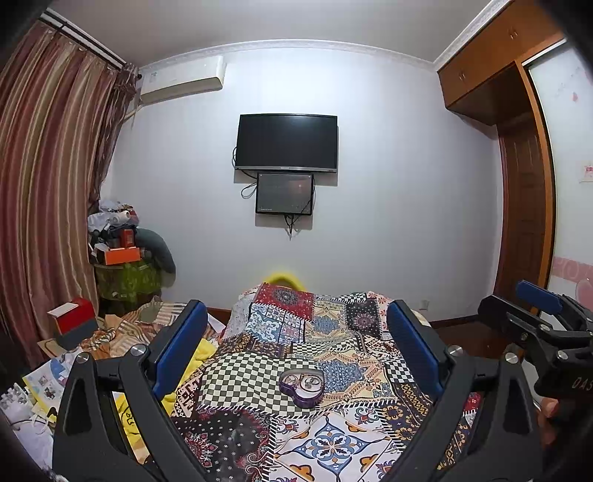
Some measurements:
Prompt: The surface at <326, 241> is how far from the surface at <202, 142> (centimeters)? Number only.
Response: 124.8

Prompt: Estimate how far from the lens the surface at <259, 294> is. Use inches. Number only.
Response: 36.4

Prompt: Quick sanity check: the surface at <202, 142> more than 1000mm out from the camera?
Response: yes

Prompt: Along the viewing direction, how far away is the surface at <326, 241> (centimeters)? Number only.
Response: 166.6

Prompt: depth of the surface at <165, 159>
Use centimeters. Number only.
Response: 160.6

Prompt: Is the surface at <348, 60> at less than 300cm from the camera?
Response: yes

